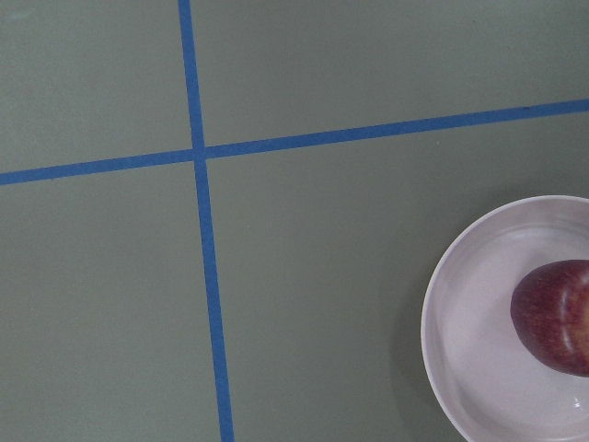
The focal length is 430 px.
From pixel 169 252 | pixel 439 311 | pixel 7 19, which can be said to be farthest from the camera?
pixel 7 19

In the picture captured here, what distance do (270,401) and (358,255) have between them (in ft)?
0.437

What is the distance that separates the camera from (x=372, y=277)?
13.30 inches

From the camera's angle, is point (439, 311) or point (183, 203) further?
point (183, 203)

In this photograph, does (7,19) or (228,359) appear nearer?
(228,359)

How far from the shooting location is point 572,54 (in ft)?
1.139

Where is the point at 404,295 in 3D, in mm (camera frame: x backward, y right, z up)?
(-336, 86, -57)

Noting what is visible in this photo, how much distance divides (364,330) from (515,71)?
24.3cm

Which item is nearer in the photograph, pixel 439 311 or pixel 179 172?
pixel 439 311

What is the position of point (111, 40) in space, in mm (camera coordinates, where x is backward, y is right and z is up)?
(-364, -156, 156)

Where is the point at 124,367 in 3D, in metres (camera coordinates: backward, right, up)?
(-0.340, -0.135, -0.116)

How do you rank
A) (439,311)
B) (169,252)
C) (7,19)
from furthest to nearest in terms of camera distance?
(7,19) → (169,252) → (439,311)

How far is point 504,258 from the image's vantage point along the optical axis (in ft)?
1.074

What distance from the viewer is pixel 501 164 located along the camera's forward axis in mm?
342

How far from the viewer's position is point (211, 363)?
0.337 m

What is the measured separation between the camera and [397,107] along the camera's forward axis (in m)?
0.349

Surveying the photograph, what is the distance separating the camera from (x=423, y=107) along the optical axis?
0.348 metres

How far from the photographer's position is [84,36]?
366 millimetres

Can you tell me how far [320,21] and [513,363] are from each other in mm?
312

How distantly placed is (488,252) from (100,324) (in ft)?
1.018

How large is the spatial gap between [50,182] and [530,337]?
384mm

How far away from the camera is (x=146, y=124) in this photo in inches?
14.03

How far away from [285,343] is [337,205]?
11.6 centimetres
